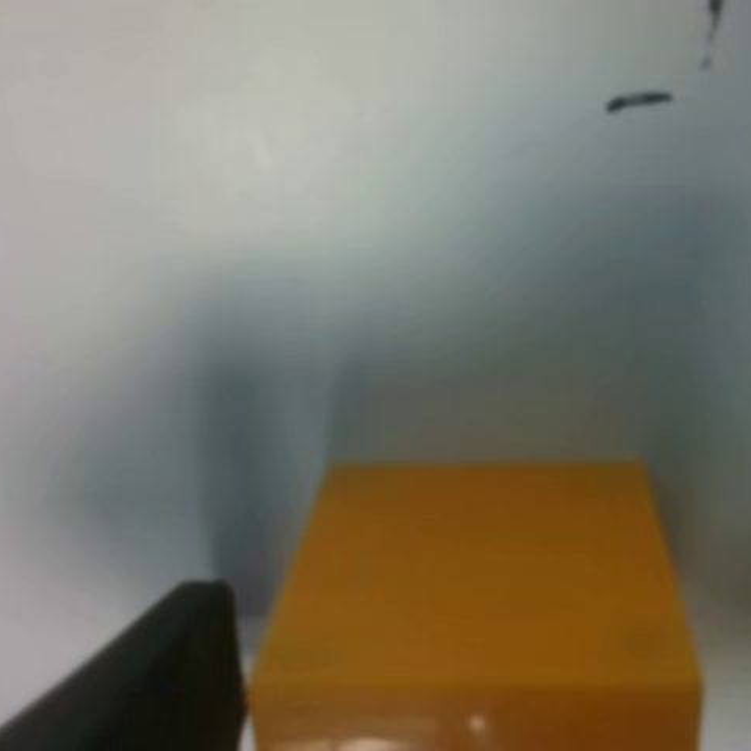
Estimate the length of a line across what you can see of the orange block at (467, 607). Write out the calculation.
True size ≈ 3.9 cm
Edges: (277, 607), (681, 607)
Apparent size = 681 - 277 = 404 px
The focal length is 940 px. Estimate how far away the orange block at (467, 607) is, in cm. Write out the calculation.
Distance = focal length · true size / apparent size = 940 · 3.9 / 404 = 9.1 cm
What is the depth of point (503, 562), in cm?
9.9
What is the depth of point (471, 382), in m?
0.113
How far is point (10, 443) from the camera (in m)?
0.116
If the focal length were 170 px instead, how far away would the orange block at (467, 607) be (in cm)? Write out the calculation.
Distance = focal length · true size / apparent size = 170 · 3.9 / 404 = 1.6 cm
